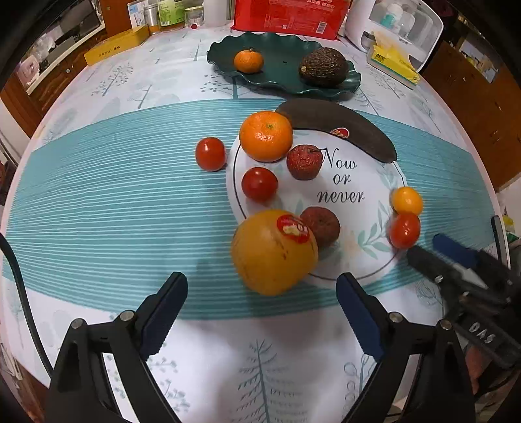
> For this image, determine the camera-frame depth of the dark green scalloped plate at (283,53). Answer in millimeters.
approximately 259 mm
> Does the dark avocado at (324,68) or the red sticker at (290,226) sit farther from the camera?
the dark avocado
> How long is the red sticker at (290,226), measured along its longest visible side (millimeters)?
approximately 20 mm
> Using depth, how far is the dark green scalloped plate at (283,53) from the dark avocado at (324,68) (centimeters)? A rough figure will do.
approximately 13 cm
